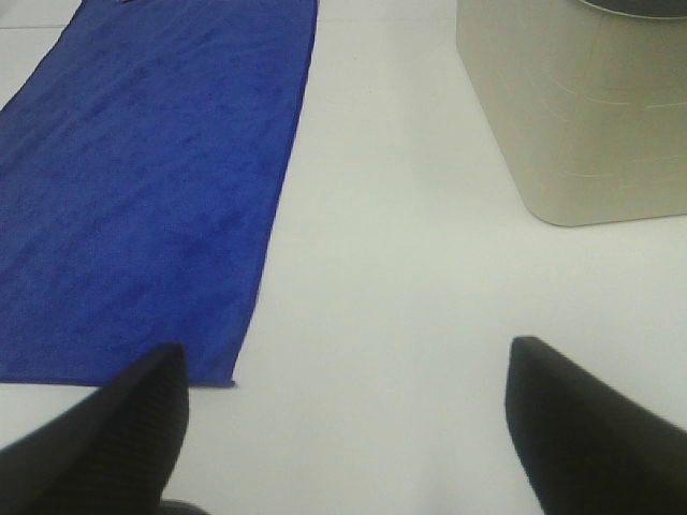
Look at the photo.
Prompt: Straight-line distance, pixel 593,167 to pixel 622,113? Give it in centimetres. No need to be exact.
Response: About 5 centimetres.

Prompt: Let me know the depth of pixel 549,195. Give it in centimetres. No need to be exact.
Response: Pixel 549,195 sits about 42 centimetres away.

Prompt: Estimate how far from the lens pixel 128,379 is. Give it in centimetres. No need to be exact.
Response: Estimated at 10 centimetres.

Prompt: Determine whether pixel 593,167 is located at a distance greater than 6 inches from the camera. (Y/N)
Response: Y

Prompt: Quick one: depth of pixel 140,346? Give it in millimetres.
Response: 393 millimetres or so.

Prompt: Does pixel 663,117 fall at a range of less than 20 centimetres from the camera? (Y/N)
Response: N

